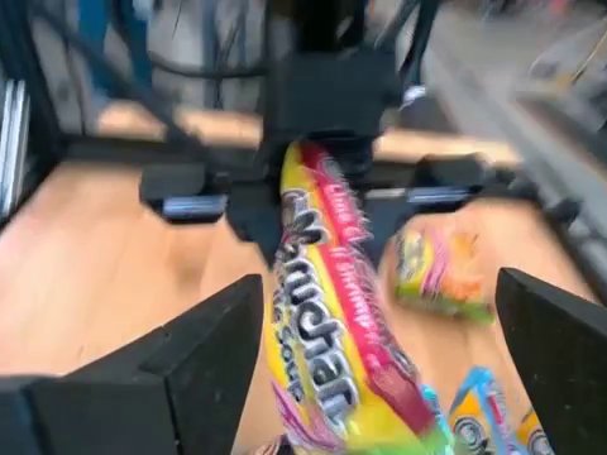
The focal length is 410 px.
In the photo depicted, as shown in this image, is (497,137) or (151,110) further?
(497,137)

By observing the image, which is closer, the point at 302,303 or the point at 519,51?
the point at 302,303

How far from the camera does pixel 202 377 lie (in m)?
0.072

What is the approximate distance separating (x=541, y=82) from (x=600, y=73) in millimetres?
507

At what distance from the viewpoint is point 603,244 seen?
1940 millimetres

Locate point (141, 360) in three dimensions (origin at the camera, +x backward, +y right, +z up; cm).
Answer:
(-6.5, -2.5, -2.1)

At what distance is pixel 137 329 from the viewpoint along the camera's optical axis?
1.341ft

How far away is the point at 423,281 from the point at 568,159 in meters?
2.755

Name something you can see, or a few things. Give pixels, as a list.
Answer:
- red band [328, 321]

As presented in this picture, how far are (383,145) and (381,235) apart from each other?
1.828 ft

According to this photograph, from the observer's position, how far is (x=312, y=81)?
0.558ft

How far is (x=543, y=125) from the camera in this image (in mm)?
2970

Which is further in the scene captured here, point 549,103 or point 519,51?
point 519,51

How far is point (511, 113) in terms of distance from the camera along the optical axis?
3096 millimetres

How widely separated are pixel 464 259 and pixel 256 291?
1.400 feet

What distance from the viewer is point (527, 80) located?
3704 millimetres

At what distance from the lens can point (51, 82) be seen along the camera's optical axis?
55.9cm

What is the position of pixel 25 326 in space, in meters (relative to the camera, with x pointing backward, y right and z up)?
(-0.402, -0.259, -0.093)
